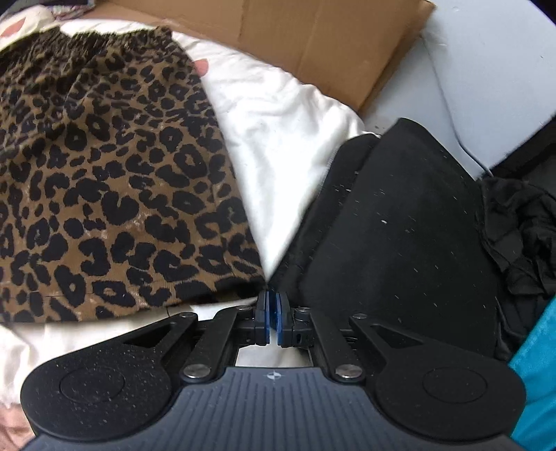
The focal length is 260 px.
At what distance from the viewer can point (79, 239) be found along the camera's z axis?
0.500ft

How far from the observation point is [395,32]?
0.203 m

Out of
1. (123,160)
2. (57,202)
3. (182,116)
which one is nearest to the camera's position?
(57,202)

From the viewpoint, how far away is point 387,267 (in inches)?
7.75

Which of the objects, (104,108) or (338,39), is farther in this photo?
(338,39)

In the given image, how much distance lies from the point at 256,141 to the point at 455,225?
0.237 meters

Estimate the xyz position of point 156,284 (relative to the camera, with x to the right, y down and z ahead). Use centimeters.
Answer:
(-8.5, 3.4, 16.5)

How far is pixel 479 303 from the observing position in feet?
0.713

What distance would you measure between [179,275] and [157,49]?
12.20 inches

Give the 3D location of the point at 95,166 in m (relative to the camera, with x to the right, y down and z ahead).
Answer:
(-0.158, -0.061, 0.177)

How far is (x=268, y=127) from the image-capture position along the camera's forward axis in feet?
0.848

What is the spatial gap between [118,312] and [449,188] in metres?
0.355

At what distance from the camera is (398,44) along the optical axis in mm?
216

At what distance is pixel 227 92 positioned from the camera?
269 mm

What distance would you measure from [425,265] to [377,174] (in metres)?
0.101

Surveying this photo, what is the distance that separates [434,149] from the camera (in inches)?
11.08

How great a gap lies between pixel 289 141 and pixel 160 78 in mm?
168

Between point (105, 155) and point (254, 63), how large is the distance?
246 millimetres

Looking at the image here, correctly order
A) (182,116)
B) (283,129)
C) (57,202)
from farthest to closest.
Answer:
(283,129), (182,116), (57,202)

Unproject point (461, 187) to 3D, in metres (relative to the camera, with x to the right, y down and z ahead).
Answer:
(0.239, -0.064, 0.267)

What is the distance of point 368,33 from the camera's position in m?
0.223

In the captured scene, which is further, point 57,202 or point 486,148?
point 486,148

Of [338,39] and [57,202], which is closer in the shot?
[57,202]
